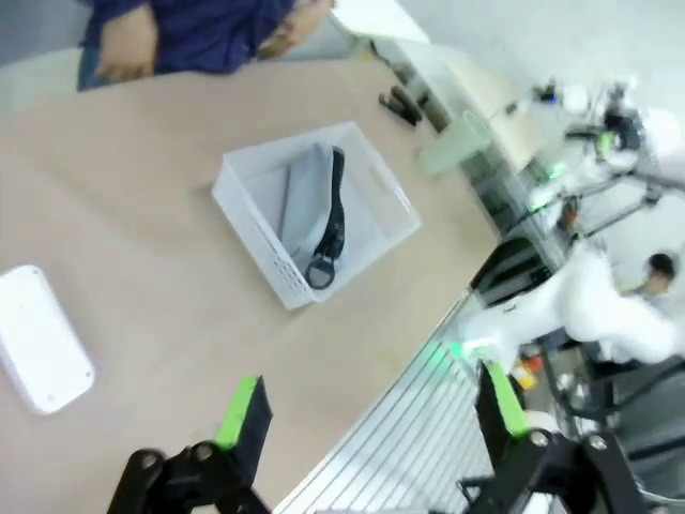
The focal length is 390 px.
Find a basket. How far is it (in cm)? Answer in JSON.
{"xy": [252, 229], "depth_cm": 48.7}
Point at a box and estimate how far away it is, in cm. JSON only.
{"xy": [37, 341], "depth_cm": 26.7}
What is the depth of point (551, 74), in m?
2.998
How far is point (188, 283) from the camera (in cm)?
44.2
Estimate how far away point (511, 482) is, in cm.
7.6
